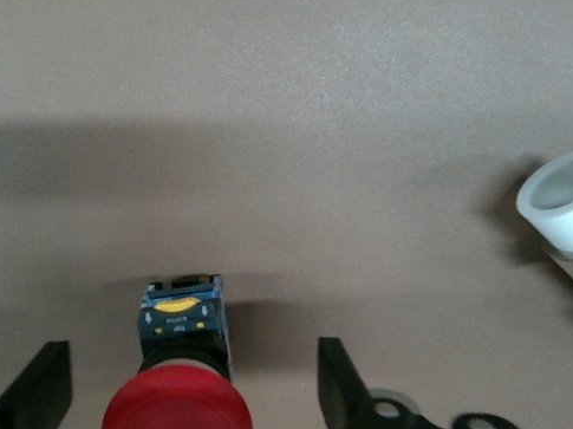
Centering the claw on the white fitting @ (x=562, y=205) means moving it 13.0 cm to the right and 5.4 cm up.
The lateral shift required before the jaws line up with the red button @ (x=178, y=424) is 0.1 cm to the left.
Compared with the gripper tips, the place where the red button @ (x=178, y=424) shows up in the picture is lower.
